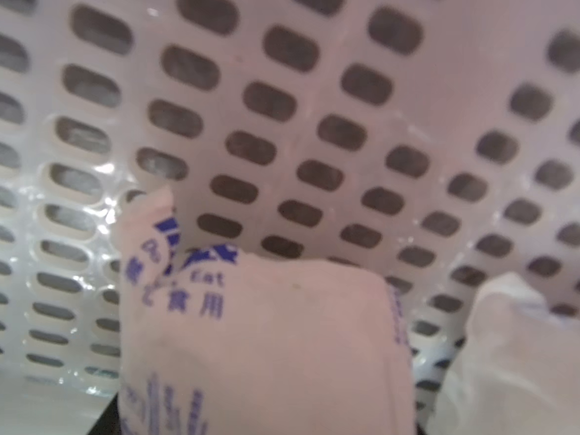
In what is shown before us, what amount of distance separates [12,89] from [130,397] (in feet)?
0.191

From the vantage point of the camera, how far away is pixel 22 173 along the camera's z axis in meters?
0.064

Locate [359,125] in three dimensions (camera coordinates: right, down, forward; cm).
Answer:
(1.4, -1.8, 7.0)

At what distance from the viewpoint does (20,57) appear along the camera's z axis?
2.09 inches

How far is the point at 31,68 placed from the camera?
5.4cm

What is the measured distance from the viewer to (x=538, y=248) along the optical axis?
9.4 cm

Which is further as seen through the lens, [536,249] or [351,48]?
[536,249]

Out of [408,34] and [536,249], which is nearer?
[408,34]

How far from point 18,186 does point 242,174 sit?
0.049 m

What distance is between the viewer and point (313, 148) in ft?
0.234

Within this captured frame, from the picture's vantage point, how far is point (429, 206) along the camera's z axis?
0.084m

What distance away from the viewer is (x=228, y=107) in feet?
0.211

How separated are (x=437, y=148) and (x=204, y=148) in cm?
5.0

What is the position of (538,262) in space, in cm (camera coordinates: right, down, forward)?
(6.4, 1.0, 9.6)

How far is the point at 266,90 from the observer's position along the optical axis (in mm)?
63

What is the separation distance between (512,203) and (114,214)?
9.3cm

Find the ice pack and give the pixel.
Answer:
(260, 367)
